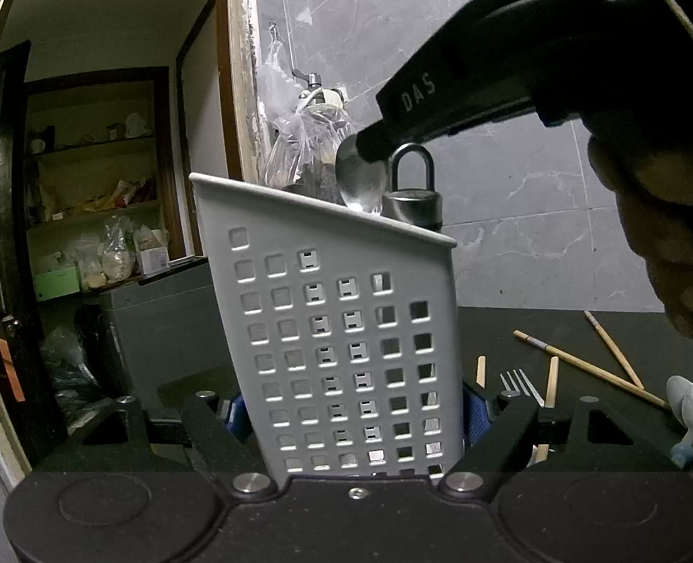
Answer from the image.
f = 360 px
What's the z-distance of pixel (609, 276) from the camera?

about 39.8 centimeters

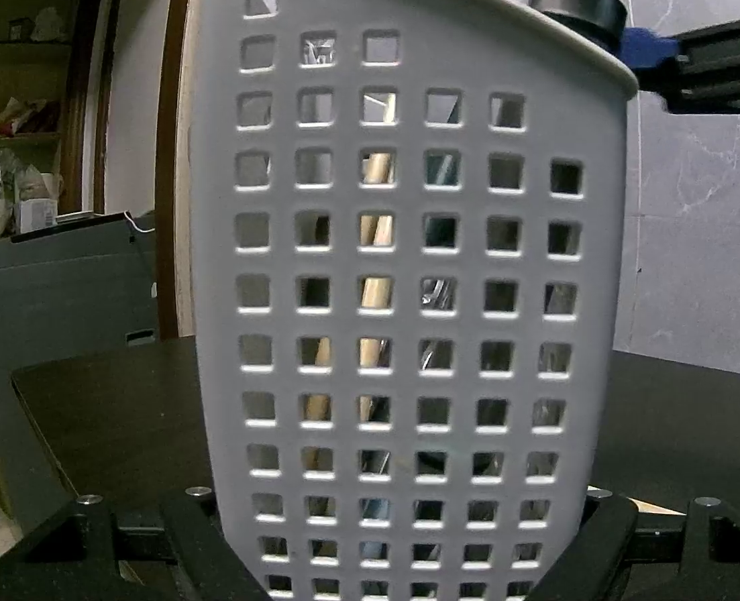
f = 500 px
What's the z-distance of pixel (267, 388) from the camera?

about 8.3 centimeters

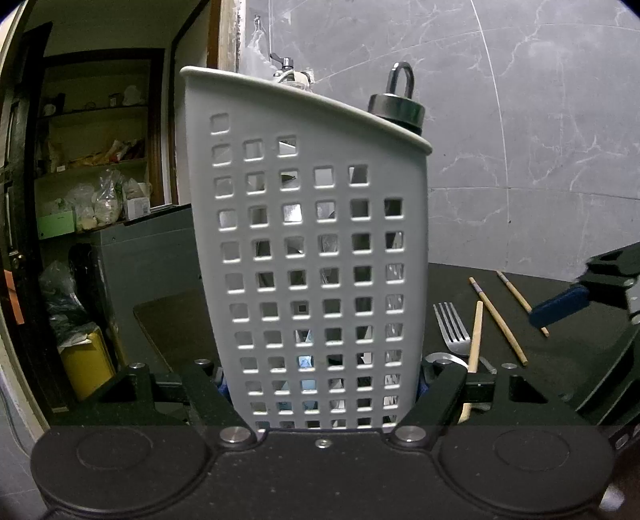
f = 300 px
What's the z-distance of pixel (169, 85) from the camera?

about 143.4 centimeters

